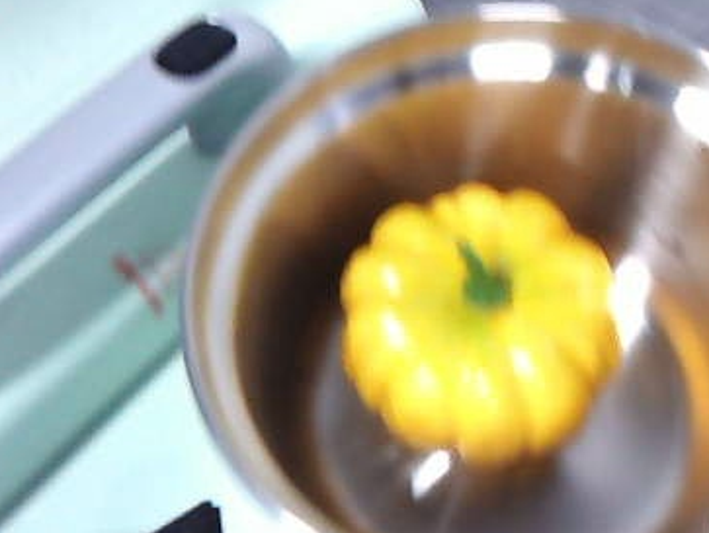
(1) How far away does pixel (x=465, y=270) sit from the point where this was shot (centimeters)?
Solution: 23.2 centimeters
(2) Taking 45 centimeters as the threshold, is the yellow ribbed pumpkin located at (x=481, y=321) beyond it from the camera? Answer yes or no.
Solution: no
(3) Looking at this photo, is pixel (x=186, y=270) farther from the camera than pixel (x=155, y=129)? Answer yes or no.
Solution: no
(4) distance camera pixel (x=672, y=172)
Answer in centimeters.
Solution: 23.3 centimeters
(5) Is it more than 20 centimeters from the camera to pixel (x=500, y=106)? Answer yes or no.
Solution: yes
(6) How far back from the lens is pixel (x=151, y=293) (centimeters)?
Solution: 26.0 centimeters
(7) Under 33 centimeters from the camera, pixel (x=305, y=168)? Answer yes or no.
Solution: yes
